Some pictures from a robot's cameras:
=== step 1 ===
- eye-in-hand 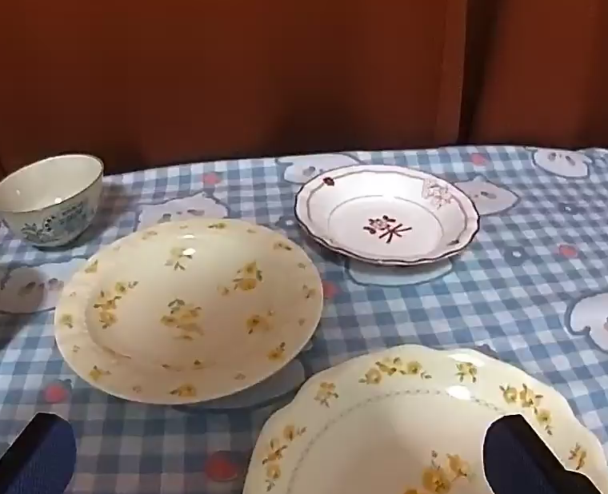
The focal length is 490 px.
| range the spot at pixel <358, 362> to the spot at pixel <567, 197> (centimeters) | 41 |
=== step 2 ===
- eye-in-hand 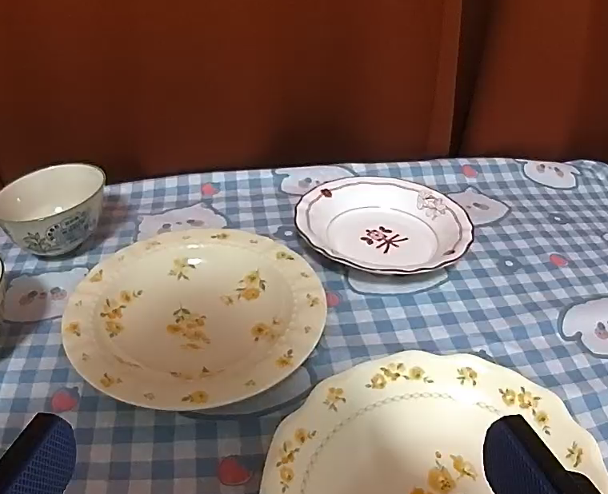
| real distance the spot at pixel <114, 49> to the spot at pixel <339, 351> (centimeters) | 40 |
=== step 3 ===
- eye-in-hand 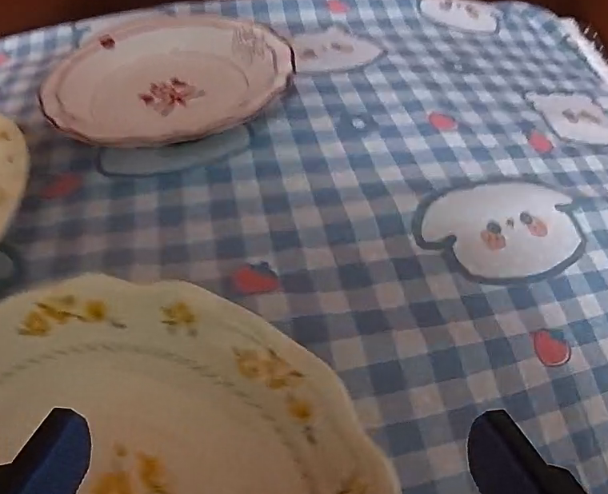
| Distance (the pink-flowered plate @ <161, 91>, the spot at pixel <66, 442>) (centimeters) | 29 |
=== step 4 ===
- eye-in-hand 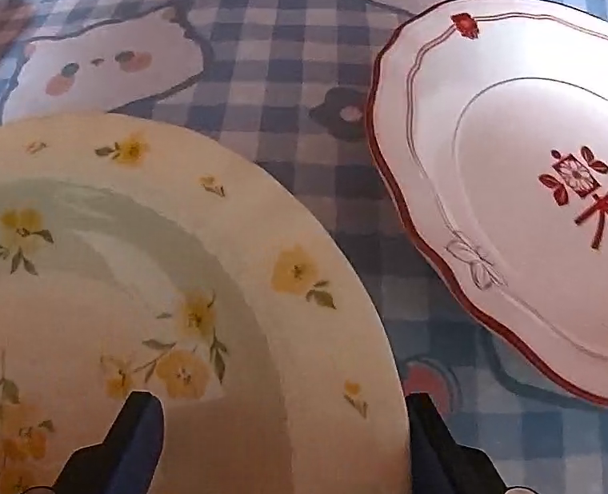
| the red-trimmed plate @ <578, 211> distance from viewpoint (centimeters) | 16 |
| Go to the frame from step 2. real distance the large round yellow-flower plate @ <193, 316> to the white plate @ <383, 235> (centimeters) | 21 |
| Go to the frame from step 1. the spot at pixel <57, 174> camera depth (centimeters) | 48 |
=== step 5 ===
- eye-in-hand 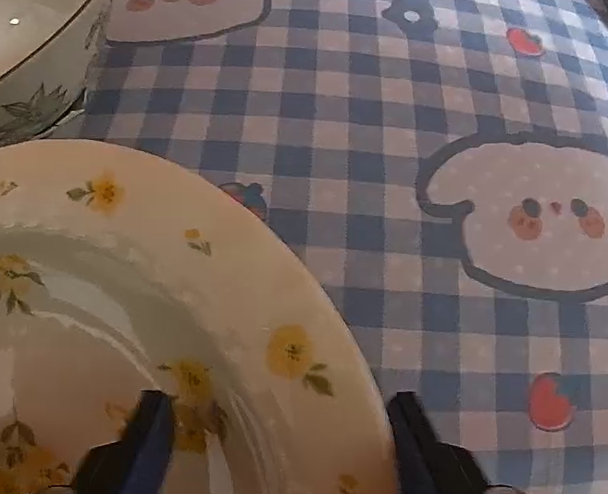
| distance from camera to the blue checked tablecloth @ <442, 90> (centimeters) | 21 |
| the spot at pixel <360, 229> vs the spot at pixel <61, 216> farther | spot at pixel <360, 229> |
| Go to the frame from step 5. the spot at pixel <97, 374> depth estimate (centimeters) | 12 |
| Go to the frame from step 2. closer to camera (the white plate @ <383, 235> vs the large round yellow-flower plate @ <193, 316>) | large round yellow-flower plate |
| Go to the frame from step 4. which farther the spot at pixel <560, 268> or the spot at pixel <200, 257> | spot at pixel <560, 268> |
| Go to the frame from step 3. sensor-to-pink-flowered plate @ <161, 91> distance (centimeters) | 33 |
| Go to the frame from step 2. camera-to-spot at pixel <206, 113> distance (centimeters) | 56 |
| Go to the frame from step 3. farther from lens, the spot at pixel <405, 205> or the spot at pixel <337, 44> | spot at pixel <337, 44> |
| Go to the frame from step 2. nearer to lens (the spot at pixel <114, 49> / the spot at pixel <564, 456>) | spot at pixel <564, 456> |
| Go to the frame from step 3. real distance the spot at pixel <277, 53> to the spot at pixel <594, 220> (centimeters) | 24 |
